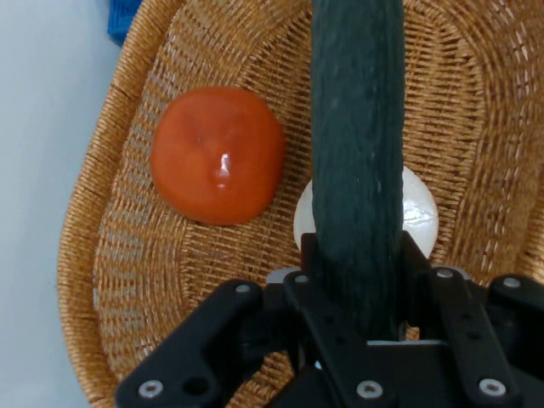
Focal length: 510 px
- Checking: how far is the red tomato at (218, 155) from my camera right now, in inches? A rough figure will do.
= 12
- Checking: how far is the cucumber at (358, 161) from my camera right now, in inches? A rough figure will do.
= 6
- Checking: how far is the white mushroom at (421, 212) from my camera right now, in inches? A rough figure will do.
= 11
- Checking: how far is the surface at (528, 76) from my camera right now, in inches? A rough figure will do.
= 11
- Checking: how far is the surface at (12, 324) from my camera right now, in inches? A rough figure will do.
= 16
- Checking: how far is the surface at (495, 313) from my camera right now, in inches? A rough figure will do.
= 6
